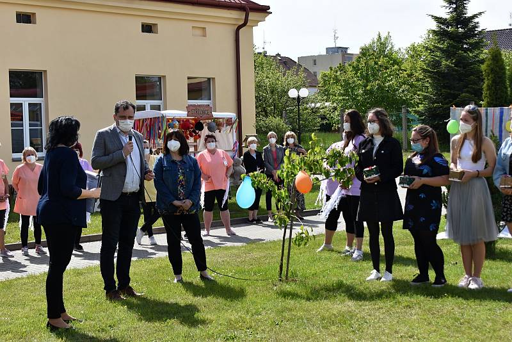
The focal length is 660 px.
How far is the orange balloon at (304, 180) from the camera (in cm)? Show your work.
Endpoints: (303, 170), (303, 193)
True size ≈ 26.1 cm
Apparent size = 193 - 170 = 23 px
Depth = focal length * true size / apparent size = 660 * 26.1 / 23 = 749.0 cm
